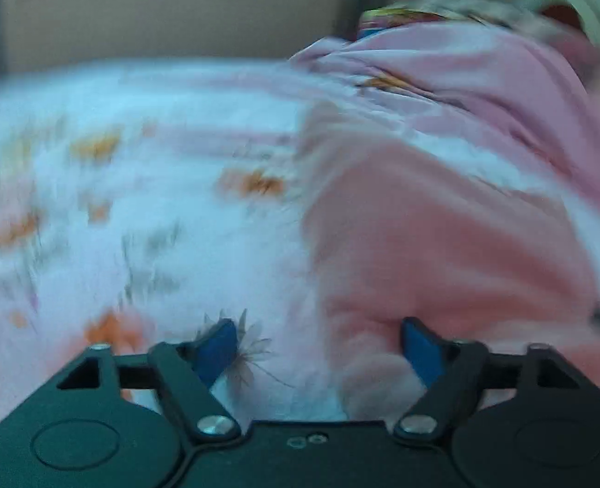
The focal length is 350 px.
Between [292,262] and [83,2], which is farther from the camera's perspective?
[83,2]

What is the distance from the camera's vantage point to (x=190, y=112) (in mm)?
361

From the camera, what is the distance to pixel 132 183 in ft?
0.76

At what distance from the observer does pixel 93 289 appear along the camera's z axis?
0.16 metres

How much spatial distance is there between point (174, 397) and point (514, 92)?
0.54m

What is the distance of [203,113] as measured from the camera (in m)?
0.36

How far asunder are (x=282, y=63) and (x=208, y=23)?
2.504 feet

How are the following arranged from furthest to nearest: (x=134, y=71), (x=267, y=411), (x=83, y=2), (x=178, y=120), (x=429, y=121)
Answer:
1. (x=83, y=2)
2. (x=134, y=71)
3. (x=429, y=121)
4. (x=178, y=120)
5. (x=267, y=411)

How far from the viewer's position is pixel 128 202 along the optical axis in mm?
215

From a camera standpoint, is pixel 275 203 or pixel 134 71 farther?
pixel 134 71

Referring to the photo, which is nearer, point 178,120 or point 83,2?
point 178,120

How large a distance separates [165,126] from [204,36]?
116.0cm

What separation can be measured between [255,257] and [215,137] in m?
0.17

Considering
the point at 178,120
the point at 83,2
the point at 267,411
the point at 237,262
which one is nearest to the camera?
the point at 267,411

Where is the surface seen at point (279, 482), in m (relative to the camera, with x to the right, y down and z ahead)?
(-0.004, 0.039, 0.046)

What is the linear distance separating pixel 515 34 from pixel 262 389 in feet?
2.04

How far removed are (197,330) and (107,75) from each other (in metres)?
0.62

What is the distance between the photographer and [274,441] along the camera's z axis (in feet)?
0.19

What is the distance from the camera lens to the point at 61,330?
133mm

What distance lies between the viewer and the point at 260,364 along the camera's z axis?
0.463 feet

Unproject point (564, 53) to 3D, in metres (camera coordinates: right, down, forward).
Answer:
(0.466, -0.344, 0.403)

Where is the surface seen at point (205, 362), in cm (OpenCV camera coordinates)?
(-3.2, 3.9, 10.5)

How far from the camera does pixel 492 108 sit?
41.0cm
